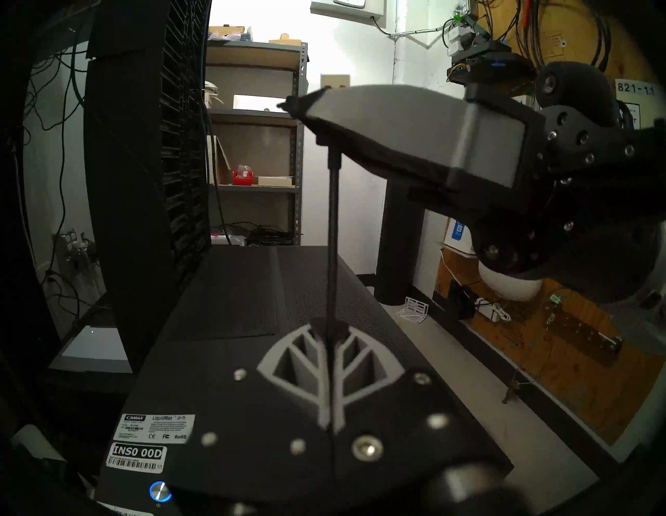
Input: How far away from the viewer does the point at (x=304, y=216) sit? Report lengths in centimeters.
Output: roughly 176 cm
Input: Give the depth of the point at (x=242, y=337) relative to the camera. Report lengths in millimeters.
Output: roughly 320 mm
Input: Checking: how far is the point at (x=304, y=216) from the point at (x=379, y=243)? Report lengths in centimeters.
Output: roughly 62 cm
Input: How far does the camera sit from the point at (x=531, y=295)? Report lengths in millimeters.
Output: roughly 864 mm
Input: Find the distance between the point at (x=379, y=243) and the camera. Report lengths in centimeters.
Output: roughly 197 cm
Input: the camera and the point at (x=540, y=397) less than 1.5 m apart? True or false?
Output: true
